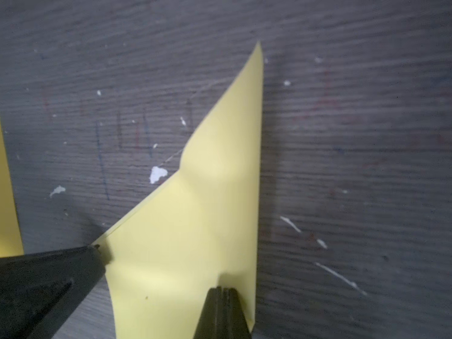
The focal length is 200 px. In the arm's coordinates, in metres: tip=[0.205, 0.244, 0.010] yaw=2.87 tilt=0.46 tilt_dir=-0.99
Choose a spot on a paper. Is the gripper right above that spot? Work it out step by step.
Paper: pixel (191, 235)
Where the gripper would land: (229, 295)
Gap right in the image ≈ -0.017 m
Gap up in the image ≈ 0.027 m
Image right, in the arm's axes = (cos(yaw), sin(yaw)) = (cos(2.87), sin(2.87)) = (-0.963, 0.268)
Image up, in the arm's axes = (-sin(yaw), cos(yaw)) = (-0.268, -0.963)
Move = gap right × image right + gap up × image up = -0.017 × (-0.963, 0.268) + 0.027 × (-0.268, -0.963) = (0.009, -0.031) m
Goal = tip + move = (0.205, 0.244) + (0.009, -0.031) = (0.214, 0.213) m
Length of the move = √(0.009² + (-0.031)²) = 0.032 m
Lined up (within 0.02 m)? 0.032 ≥ 0.02, so no
